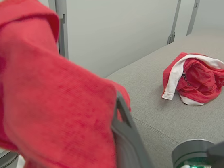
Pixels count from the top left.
Question: The garment at [196, 79]: how wide in meters? Return JSON.
Answer: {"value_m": 0.126}

Question: distance from camera to the garment at [196, 79] in meters? Return JSON.
Answer: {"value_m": 0.488}

